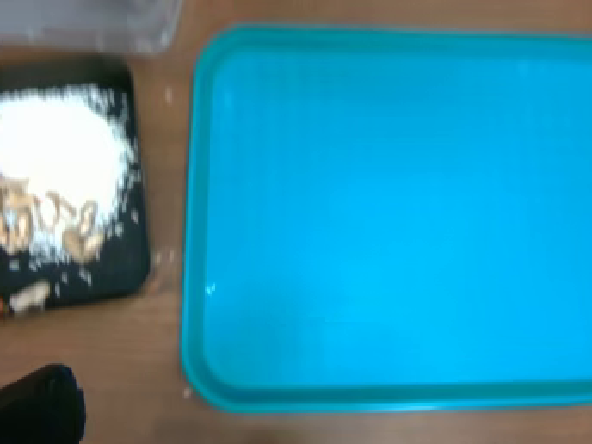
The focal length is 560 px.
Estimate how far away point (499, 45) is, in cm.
49.4
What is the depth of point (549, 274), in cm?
45.7
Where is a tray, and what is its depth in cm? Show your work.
Pixel: (444, 255)
Opposite edges: (443, 407), (455, 36)
Size in pixels = sqrt((455 - 443)^2 + (407 - 36)^2) = 371 px
Actual size ≈ 30.8 cm
Distance = focal length * actual size / size in pixels = 560 * 30.8 / 371 = 46.5 cm
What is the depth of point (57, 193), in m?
0.424
